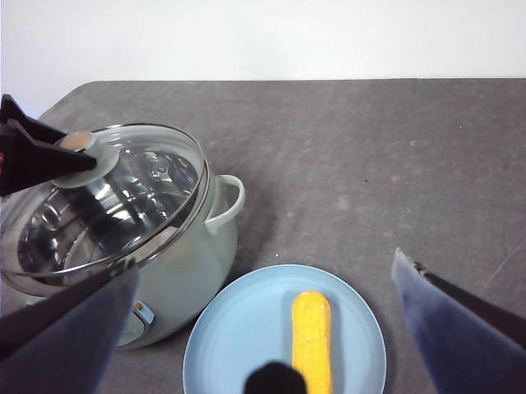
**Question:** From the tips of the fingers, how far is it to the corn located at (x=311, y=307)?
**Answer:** 25.9 centimeters.

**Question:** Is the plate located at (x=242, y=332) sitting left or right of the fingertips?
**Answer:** Left.

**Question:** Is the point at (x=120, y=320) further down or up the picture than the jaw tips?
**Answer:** Down.

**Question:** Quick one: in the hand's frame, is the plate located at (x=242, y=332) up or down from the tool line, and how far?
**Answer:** 21.5 centimeters down.

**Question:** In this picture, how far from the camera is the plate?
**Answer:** 40.7 centimeters.

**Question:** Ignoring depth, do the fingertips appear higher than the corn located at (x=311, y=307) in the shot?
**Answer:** Yes.

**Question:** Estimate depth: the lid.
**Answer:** 47.3 centimeters.

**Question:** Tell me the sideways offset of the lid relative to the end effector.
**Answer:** 25.2 centimeters left.

